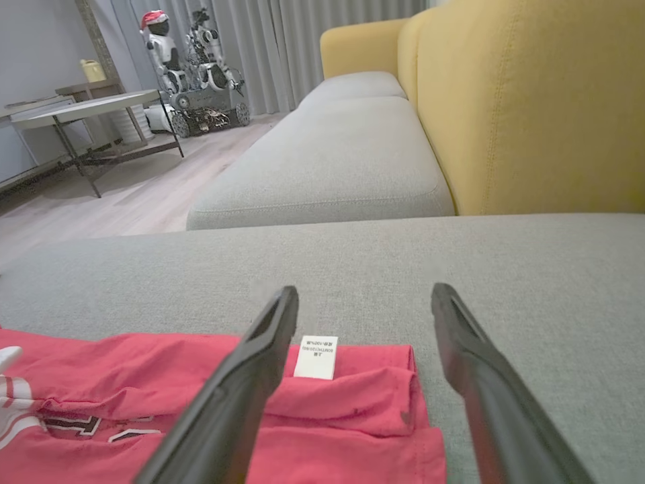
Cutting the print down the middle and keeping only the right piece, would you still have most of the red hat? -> no
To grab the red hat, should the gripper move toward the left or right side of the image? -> left
